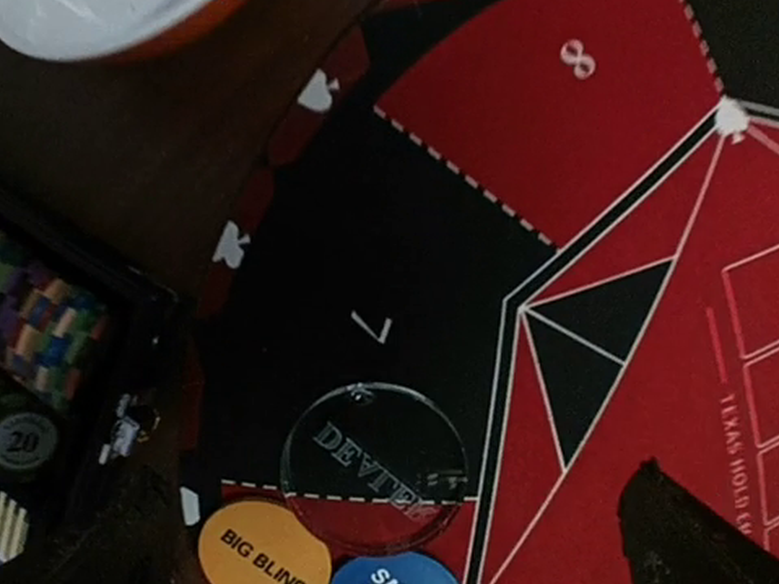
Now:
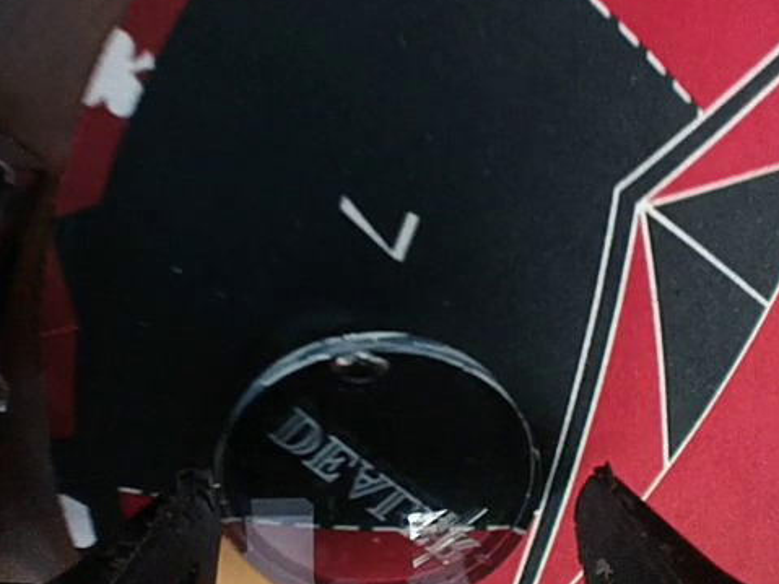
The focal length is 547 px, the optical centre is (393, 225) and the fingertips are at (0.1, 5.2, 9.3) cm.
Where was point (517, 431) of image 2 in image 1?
[453, 437]
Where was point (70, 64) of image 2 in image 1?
[203, 238]
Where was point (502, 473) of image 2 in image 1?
[445, 463]
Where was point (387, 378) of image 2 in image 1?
[377, 402]
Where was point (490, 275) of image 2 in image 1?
[434, 350]
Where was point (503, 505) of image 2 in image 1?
[450, 479]
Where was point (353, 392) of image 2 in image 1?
[358, 412]
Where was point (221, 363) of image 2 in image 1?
[287, 400]
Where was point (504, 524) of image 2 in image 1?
[452, 500]
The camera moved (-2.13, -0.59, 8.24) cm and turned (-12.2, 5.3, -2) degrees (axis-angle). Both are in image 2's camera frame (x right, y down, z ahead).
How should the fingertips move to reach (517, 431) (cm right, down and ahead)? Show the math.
Match in image 1: (453, 437)
Lens distortion: large, but it has little effect on this depth
With the camera's turn undone = (453, 437) rotated by (12.2, -5.3, 2) degrees = (395, 312)
Parallax in x = 395 - 517 = -122 px
Pixels from centre = 395 - 393 = 2 px
Depth = (focal length * move right - pixels from centre * move ahead) / parallax = (547 * (-2.13) - 2 * 8.24) / (-122) = (-1165.11 - 16.48) / (-122) = -1181.59 / (-122) = 9.7 cm
Right of the camera ≈ 2.4 cm
Down from the camera ≈ 3.9 cm
Offset = (right, down, depth) - fingertips = (2.4, 3.9, 9.7) - (0.1, 5.2, 9.3) = (2.3, -1.3, 0.4) cm
Is that point where the fingertips would close? maybe
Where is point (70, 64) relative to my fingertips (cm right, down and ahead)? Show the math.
Match in image 1: (203, 238)
Lens distortion: too large to triangulate
Depth by eye ≈ 8.6 cm
Right of the camera ≈ -6.0 cm
Down from the camera ≈ -3.0 cm
Offset = (right, down, depth) - fingertips = (-6.0, -3.0, 8.6) - (0.1, 5.2, 9.3) = (-6.1, -8.2, -0.7) cm
Is that point where the fingertips would close? no
